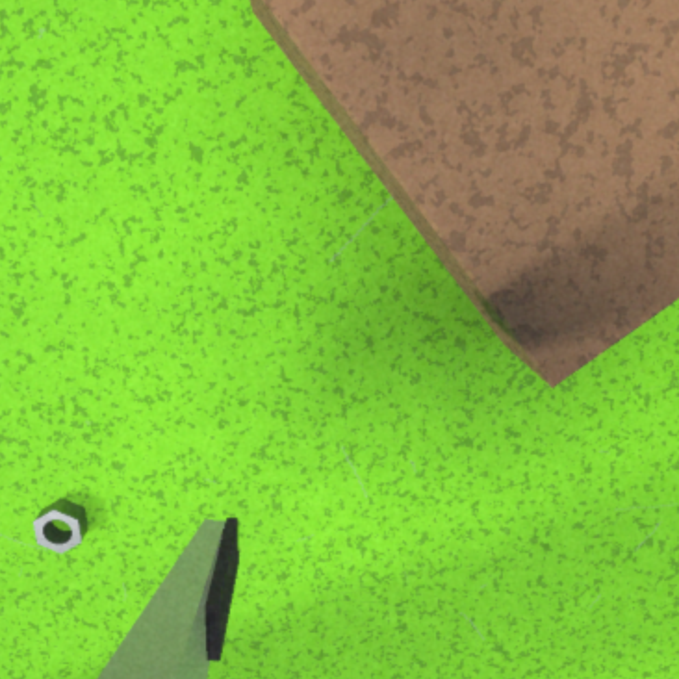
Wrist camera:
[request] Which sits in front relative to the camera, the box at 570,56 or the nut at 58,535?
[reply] The box.
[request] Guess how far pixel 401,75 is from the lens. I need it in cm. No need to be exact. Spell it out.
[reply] Eleven centimetres.
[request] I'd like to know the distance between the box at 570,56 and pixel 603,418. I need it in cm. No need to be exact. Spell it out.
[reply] Ten centimetres.
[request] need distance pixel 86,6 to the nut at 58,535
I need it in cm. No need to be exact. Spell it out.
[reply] Fourteen centimetres.
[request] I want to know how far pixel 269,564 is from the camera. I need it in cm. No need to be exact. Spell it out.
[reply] Nineteen centimetres.
